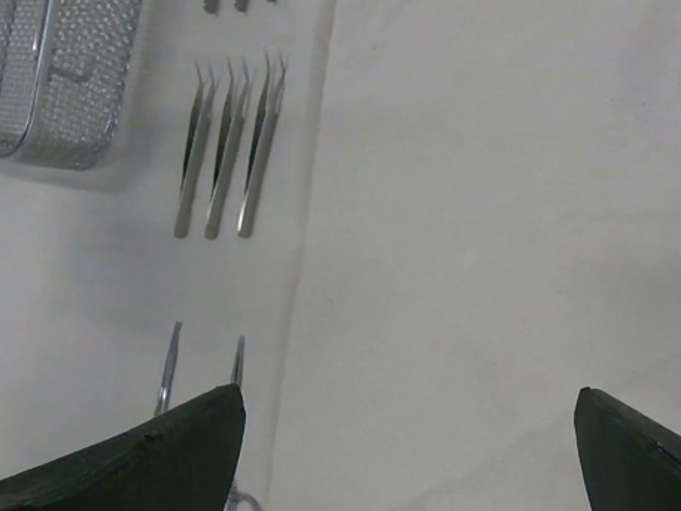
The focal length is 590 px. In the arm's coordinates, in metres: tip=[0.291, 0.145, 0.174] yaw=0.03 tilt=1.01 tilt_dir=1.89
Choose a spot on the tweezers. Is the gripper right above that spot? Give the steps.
Tweezers: at (271, 97)
Where the gripper would land: (554, 388)
Gap right in the picture ~ -0.178 m
Gap up in the picture ~ 0.183 m
Picture right, in the arm's axes = (cos(yaw), sin(yaw)) = (cos(0.03), sin(0.03)) = (1.000, 0.030)
Picture up, in the arm's axes = (-sin(yaw), cos(yaw)) = (-0.030, 1.000)
Move = gap right * picture right + gap up * picture up = -0.178 * (1.000, 0.030) + 0.183 * (-0.030, 1.000) = (-0.183, 0.178) m
New position = tip + move = (0.291, 0.145) + (-0.183, 0.178) = (0.108, 0.323) m
Distance to move = sqrt((-0.183)**2 + 0.178**2) = 0.255 m
Lined up (within 0.02 m)? 0.255 >= 0.02, so no
